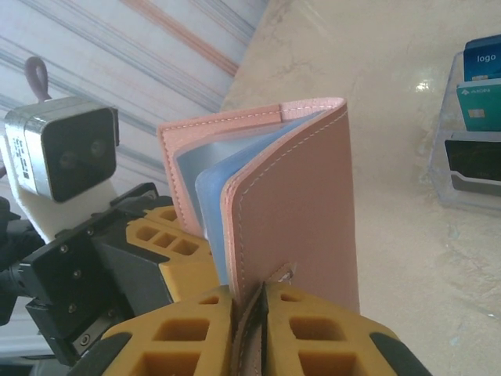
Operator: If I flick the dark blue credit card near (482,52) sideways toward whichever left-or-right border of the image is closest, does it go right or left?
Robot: right
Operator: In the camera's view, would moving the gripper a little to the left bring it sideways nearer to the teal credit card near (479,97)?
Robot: no
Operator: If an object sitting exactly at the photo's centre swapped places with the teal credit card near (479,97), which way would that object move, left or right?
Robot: right
